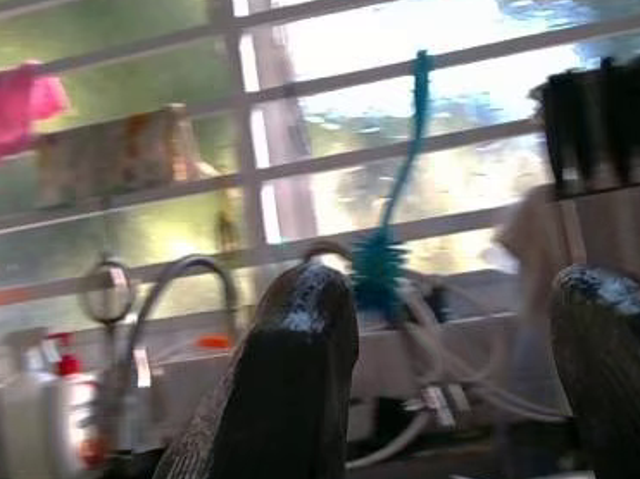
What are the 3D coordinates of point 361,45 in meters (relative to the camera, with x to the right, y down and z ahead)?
(0.056, -0.259, 0.909)

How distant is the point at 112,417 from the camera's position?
92.6 cm

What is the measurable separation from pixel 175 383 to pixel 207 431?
0.886 m

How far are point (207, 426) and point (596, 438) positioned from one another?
2.00 inches

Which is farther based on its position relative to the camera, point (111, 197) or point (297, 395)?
point (111, 197)

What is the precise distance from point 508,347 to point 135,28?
2.277ft

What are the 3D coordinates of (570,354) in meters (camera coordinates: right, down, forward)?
(0.036, 0.016, 0.095)

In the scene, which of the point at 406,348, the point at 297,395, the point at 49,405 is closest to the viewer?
the point at 297,395

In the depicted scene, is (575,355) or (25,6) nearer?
(575,355)

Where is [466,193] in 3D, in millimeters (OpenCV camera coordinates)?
(185, -58, 850)

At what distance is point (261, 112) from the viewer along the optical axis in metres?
0.939

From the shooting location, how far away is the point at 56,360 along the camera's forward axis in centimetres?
93.0

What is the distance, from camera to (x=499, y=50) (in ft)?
2.783

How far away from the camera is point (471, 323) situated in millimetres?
807

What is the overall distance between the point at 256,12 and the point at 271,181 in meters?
0.240

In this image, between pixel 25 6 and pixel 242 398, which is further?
pixel 25 6

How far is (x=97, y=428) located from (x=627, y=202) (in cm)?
72.4

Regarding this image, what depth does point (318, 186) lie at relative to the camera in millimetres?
913

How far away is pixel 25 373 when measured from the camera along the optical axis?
941 mm

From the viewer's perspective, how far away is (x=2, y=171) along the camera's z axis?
1.050 m

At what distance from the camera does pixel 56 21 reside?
1067 millimetres

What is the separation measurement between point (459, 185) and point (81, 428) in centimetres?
57.2

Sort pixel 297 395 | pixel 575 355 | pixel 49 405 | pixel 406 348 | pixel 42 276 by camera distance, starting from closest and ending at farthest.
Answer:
1. pixel 297 395
2. pixel 575 355
3. pixel 406 348
4. pixel 49 405
5. pixel 42 276
